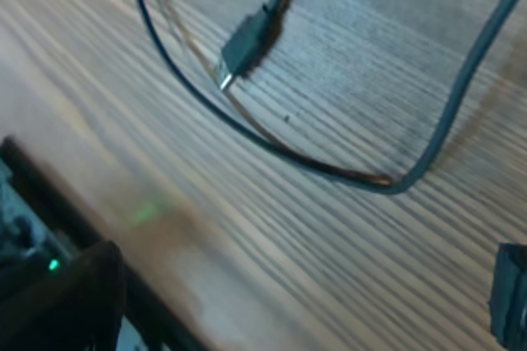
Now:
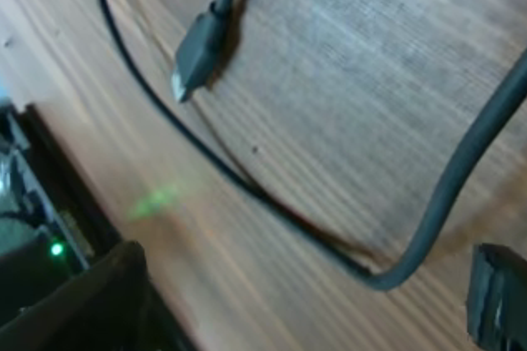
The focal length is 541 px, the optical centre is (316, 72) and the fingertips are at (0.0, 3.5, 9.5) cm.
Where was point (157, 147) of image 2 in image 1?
[177, 141]
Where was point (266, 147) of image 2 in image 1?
[298, 113]
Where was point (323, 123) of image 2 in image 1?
[351, 83]
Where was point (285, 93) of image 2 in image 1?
[318, 67]
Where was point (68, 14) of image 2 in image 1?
[87, 36]
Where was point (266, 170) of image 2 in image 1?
[296, 133]
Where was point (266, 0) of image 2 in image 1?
out of view
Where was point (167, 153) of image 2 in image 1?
[189, 145]
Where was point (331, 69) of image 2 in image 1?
[360, 41]
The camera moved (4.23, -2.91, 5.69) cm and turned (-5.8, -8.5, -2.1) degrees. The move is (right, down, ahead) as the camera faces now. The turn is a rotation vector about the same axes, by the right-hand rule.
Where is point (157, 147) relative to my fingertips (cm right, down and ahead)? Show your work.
Match in image 1: (177, 141)
Lens distortion: small
Without the rotation = (177, 141) rotated by (5.8, 8.5, 2.1) degrees = (259, 81)
Shift in x = 259 − 157 = 102 px
Pixels from centre = 259 − 316 = -57 px
Depth = (focal length × move right − pixels from centre × move ahead) / shift = (541 × 4.23 − (-57) × 5.69) / 102 = (2288.43 − (-324.33)) / 102 = 2612.76 / 102 = 25.6 cm
Right of the camera = (x − centre x) × depth / focal length = (157 − 316) × 25.6 / 541 = -7.5 cm
Down from the camera = (y − centre y) × depth / focal length = (147 − 72) × 25.6 / 541 = 3.5 cm
From the fingertips = (right, down, depth) − fingertips = (-7.5, 3.5, 25.6) − (0.0, 3.5, 9.5) = (-7.5, 0.0, 16.1) cm
Between the fingers? no
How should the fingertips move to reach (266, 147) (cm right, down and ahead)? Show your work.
Match in image 1: (298, 113)
Lens distortion: small
Without the rotation = (298, 113) rotated by (5.8, 8.5, 2.1) degrees = (378, 59)
Shift in x = 378 − 266 = 112 px
Pixels from centre = 378 − 316 = 62 px
Depth = (focal length × move right − pixels from centre × move ahead) / shift = (541 × 4.23 − 62 × 5.69) / 112 = (2288.43 − 352.78) / 112 = 1935.65 / 112 = 17.3 cm
Right of the camera = (x − centre x) × depth / focal length = (266 − 316) × 17.3 / 541 = -1.6 cm
Down from the camera = (y − centre y) × depth / focal length = (147 − 72) × 17.3 / 541 = 2.4 cm
From the fingertips = (right, down, depth) − fingertips = (-1.6, 2.4, 17.3) − (0.0, 3.5, 9.5) = (-1.6, -1.1, 7.8) cm
Between the fingers? no
